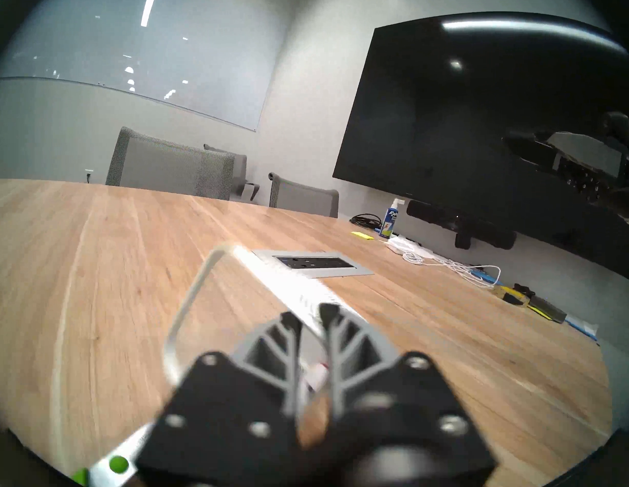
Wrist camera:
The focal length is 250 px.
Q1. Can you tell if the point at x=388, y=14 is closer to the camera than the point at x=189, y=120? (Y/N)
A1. Y

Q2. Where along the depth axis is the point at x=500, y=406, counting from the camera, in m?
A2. 0.22 m

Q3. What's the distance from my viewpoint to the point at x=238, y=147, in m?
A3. 2.49 m

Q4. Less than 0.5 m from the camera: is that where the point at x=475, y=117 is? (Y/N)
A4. N

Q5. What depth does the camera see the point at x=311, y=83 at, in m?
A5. 1.93 m

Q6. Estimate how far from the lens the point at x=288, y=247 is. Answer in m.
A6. 0.56 m

